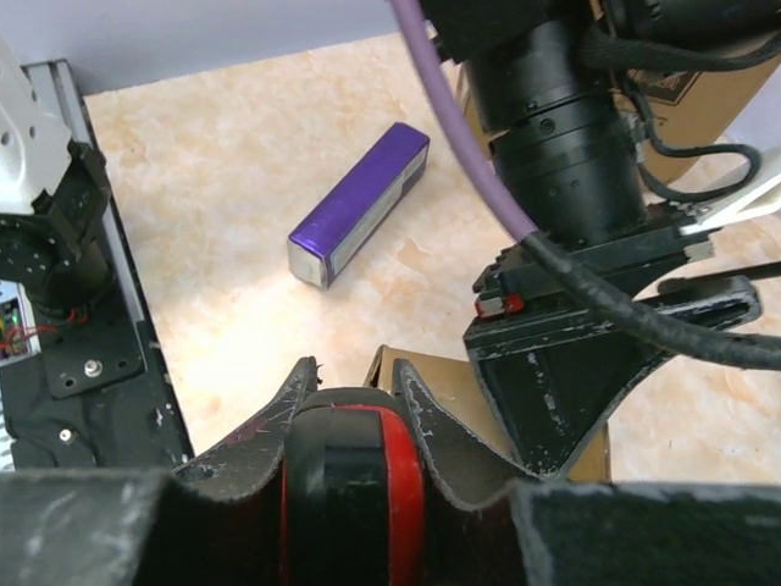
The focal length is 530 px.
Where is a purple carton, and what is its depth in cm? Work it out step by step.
Position in the image: (337, 226)
Edges: (336, 185), (379, 221)
Span in the image = √((379 − 336)² + (221 − 185)²) = 56 px
True span ≈ 5.3 cm
Depth = focal length × true span / span in the image = 530 × 5.3 / 56 = 50.2 cm
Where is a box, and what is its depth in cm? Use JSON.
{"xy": [448, 375], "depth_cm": 26.0}
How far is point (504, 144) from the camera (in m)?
0.216
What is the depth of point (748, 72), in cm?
45.2
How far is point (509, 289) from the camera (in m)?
0.219
